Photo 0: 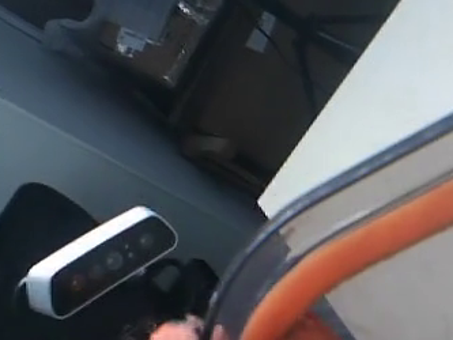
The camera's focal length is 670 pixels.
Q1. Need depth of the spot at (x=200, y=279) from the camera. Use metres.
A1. 1.2

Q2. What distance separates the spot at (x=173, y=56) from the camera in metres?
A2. 2.0

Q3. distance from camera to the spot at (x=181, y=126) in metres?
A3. 2.0

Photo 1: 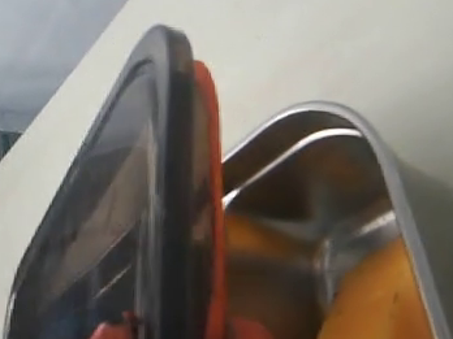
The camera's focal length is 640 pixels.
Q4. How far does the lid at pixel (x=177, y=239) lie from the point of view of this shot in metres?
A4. 0.1

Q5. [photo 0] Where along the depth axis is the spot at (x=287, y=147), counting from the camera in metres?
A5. 1.9

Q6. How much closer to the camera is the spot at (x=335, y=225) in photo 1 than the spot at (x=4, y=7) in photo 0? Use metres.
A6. 2.3

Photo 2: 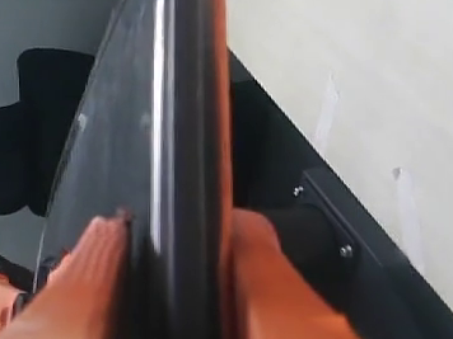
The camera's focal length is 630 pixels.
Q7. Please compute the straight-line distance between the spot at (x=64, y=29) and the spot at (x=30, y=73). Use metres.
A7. 0.3

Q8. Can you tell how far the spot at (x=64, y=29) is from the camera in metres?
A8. 1.5

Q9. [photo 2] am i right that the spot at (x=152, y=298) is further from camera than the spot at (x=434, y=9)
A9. Nope

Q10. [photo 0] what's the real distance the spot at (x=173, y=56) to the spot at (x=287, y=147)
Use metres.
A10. 0.4

